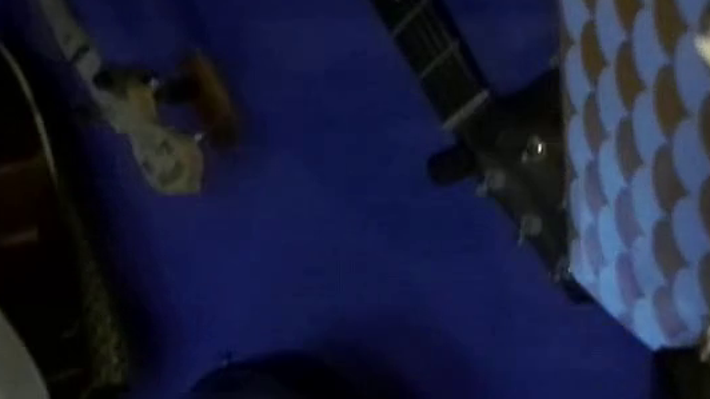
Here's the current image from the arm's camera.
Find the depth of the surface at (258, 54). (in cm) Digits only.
98.6
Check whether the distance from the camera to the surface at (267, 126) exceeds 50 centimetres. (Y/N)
Y
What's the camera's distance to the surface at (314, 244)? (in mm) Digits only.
982
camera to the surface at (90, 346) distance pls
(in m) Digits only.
1.209
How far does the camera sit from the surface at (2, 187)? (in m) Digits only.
1.214
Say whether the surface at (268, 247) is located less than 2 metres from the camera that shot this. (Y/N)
Y
